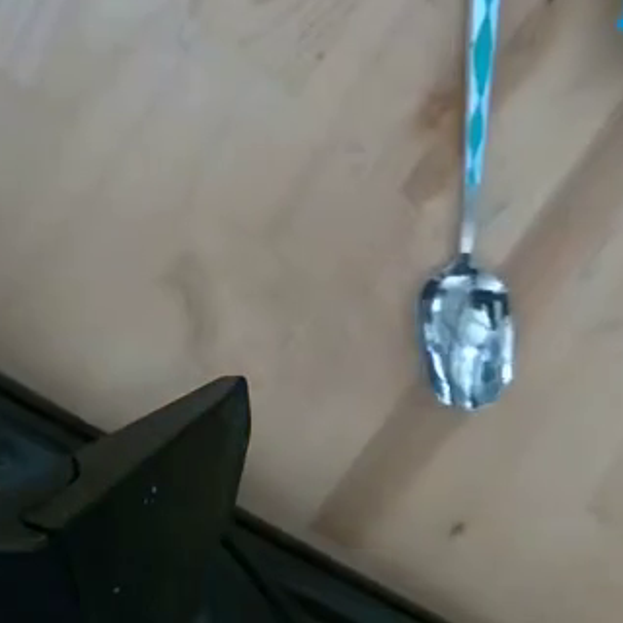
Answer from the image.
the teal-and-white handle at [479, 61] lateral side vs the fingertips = right
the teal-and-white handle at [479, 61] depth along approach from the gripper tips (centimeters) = 13
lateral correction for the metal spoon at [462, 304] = right
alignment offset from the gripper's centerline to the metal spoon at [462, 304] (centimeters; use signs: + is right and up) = 1, -3
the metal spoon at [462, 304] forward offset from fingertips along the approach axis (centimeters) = 11
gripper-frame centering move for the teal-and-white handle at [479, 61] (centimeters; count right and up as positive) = 2, 5
